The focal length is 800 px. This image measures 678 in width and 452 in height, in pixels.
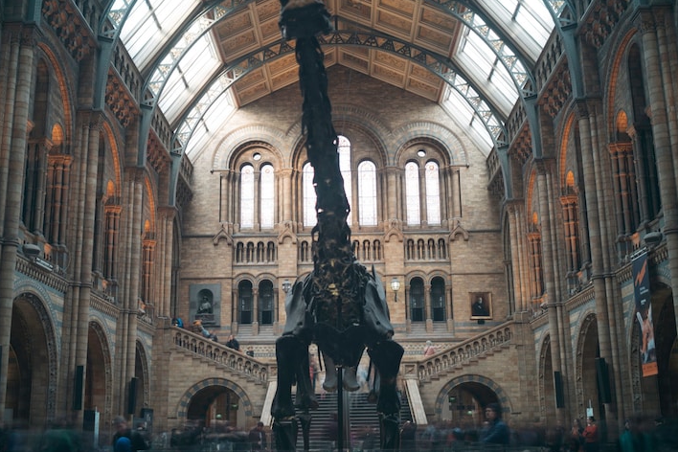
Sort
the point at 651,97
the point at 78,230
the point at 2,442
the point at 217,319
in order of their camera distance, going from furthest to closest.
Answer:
the point at 217,319, the point at 78,230, the point at 651,97, the point at 2,442

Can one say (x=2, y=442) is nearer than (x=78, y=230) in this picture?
Yes

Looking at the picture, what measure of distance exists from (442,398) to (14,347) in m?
17.0

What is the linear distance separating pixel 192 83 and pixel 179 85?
99cm

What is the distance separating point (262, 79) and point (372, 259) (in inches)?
426

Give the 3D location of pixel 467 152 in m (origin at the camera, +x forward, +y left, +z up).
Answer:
(41.29, -6.65, 3.78)

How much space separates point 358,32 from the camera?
35504mm

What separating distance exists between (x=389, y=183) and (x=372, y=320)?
3032 centimetres

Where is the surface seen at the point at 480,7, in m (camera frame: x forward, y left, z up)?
(30.54, -5.39, 8.35)

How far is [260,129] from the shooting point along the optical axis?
41.7m

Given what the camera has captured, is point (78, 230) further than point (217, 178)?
No

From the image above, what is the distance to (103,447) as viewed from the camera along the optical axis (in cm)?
2196

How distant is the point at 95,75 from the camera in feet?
82.0

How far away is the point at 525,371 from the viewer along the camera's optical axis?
106 feet

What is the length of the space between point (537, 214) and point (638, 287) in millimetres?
11977

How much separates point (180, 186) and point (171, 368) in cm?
984

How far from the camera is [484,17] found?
30105 millimetres

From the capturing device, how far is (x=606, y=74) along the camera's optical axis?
23.4 metres

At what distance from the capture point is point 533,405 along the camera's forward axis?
105 feet

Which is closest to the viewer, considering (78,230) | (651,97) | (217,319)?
(651,97)

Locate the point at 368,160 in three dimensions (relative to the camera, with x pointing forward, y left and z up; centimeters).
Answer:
(4161, -152, 342)

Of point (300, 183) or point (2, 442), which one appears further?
point (300, 183)

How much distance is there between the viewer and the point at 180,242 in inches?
1571
